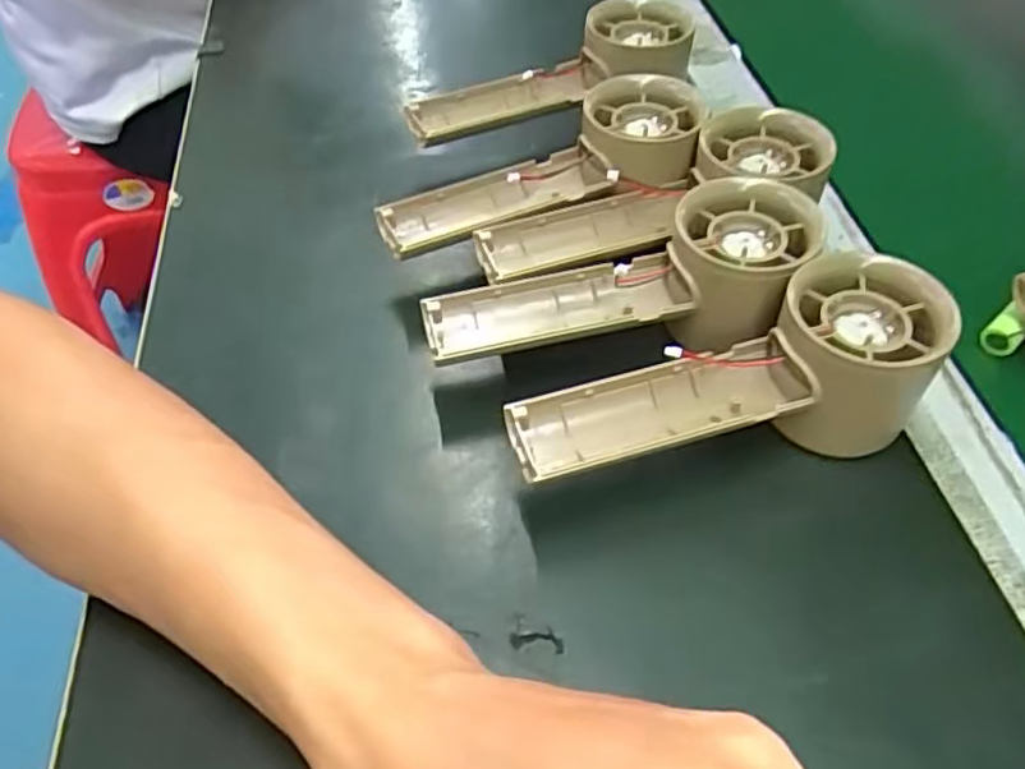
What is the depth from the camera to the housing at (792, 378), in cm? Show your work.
Edges: (531, 483), (943, 286)
Physical size parallel to the image plane ~ 16.7 cm
Size in pixels = sqrt((943 - 531)**2 + (483 - 286)**2) = 457 px
Focal length ~ 790 px
Depth = focal length * physical size / size in pixels = 790 * 16.7 / 457 = 28.9 cm
